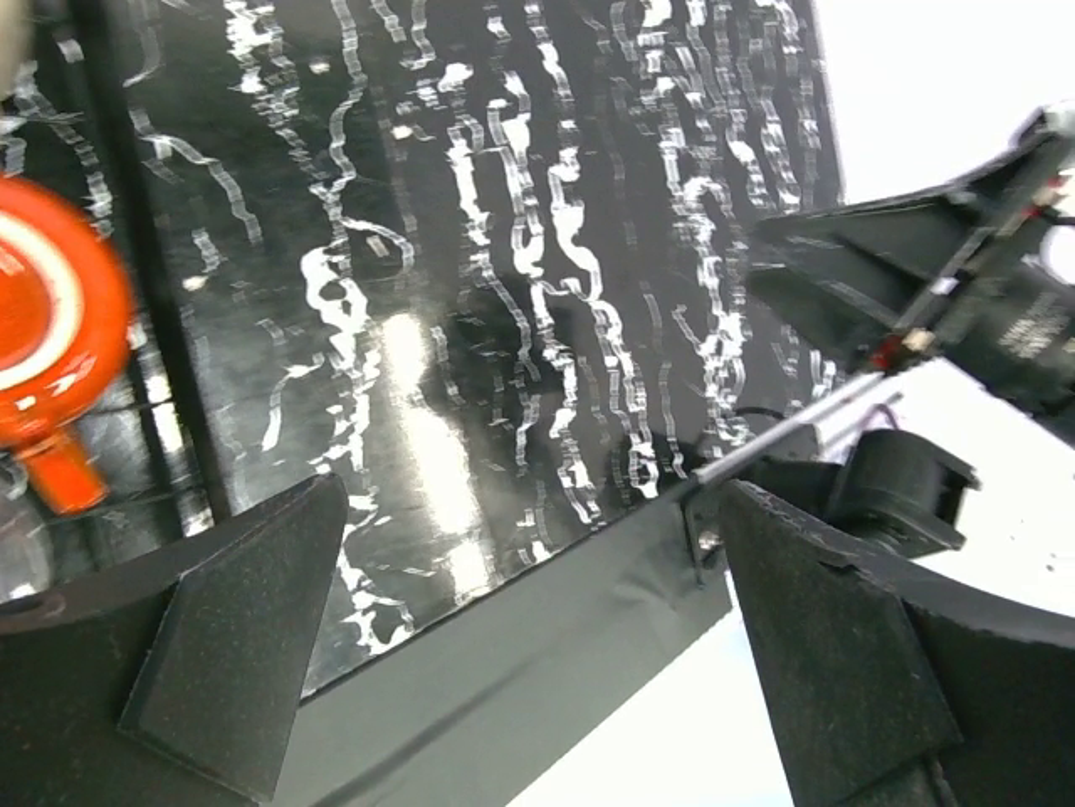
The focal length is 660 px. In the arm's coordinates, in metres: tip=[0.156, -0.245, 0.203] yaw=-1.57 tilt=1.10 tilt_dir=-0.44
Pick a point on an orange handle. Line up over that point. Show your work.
Orange handle: at (64, 479)
Where the gripper would land: (260, 470)
Gap right in the image ≈ -0.078 m
Gap up in the image ≈ -0.001 m
Image right, in the arm's axes = (cos(yaw), sin(yaw)) = (cos(-1.57), sin(-1.57)) = (0.001, -1.000)
Image up, in the arm's axes = (-sin(yaw), cos(yaw)) = (1.000, 0.001)
Move = gap right × image right + gap up × image up = -0.078 × (0.001, -1.000) + (-0.001) × (1.000, 0.001) = (-0.001, 0.078) m
New position = tip + move = (0.156, -0.245) + (-0.001, 0.078) = (0.155, -0.167) m
Distance to move = √((-0.001)² + 0.078²) = 0.078 m
Lined up already (within 0.02 m)? 0.078 ≥ 0.02, so no
